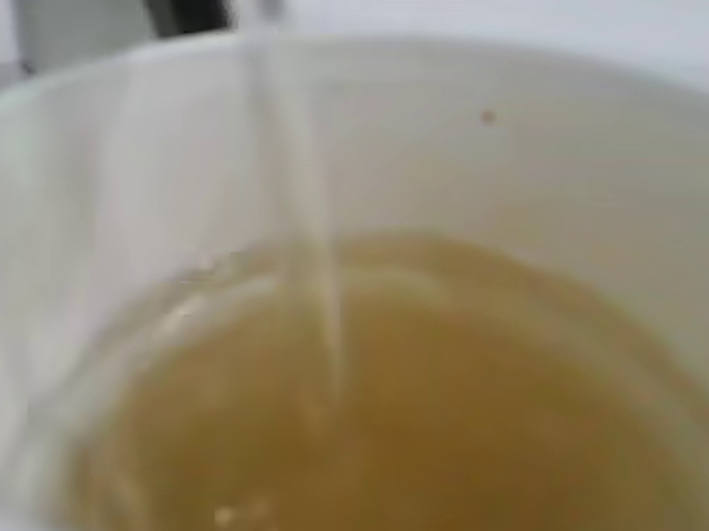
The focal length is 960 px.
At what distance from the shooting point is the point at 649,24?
43.1 cm

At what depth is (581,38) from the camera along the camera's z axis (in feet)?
1.37

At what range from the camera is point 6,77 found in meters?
0.37

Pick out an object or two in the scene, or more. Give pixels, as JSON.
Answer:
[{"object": "stream", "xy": [291, 200]}]

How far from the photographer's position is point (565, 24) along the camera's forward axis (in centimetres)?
43.1
